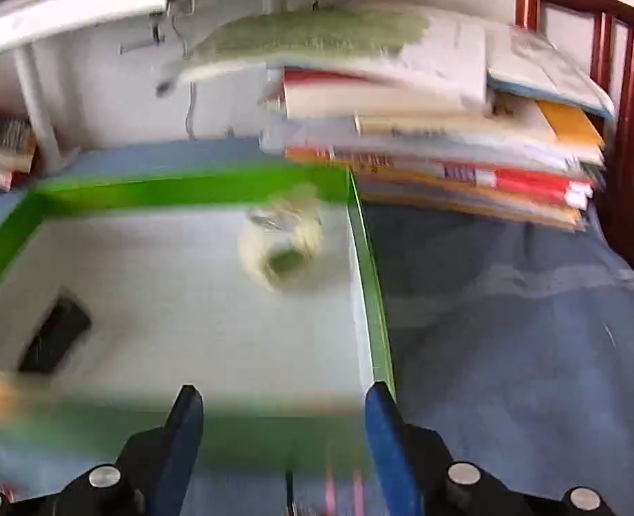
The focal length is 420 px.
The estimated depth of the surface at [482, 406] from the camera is 23.0 cm.
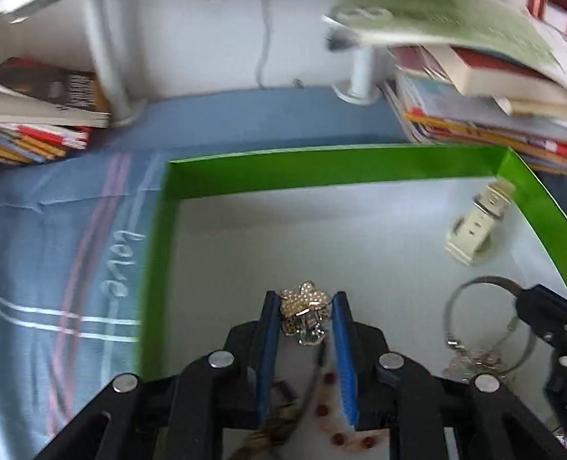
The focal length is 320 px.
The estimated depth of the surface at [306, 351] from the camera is 18.4 cm.
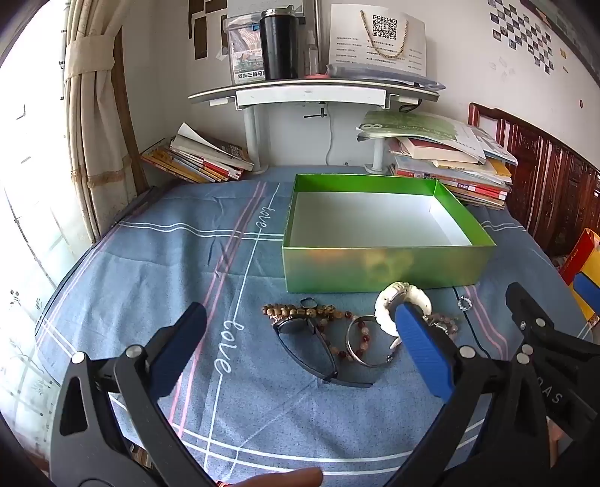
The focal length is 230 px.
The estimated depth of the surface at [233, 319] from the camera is 24.9 cm.
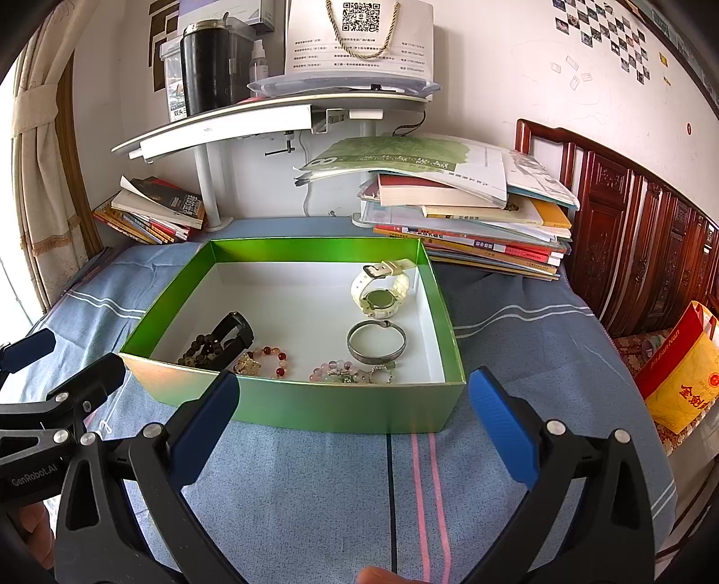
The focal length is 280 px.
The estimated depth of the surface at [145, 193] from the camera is 43.1 cm.
